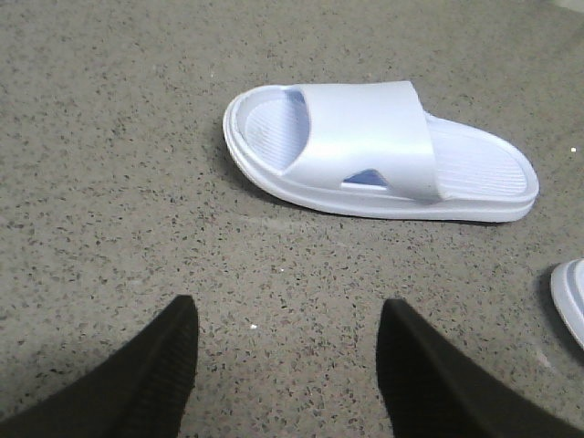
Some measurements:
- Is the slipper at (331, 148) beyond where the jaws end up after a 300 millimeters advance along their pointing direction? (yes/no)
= No.
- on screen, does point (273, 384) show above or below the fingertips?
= Below.
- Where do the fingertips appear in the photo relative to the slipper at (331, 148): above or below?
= Below.
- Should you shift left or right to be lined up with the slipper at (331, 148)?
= right
